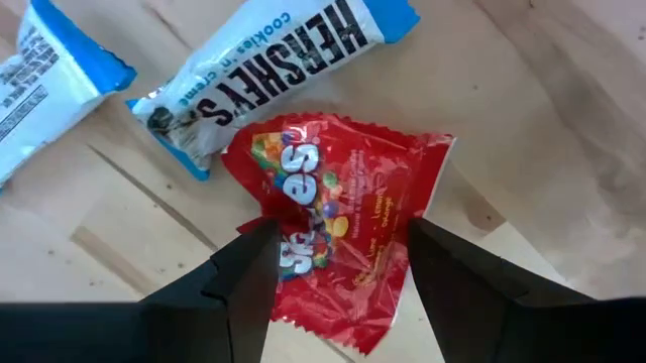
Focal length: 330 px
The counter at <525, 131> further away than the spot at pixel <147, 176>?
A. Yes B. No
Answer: B
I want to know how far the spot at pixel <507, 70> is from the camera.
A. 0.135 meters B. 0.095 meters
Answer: B
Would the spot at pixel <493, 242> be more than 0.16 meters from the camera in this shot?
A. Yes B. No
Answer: B
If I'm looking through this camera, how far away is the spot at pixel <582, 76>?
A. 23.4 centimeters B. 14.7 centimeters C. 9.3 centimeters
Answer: C
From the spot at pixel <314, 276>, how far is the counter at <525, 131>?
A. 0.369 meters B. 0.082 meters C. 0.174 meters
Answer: B
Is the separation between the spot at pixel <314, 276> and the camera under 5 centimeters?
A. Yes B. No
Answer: B
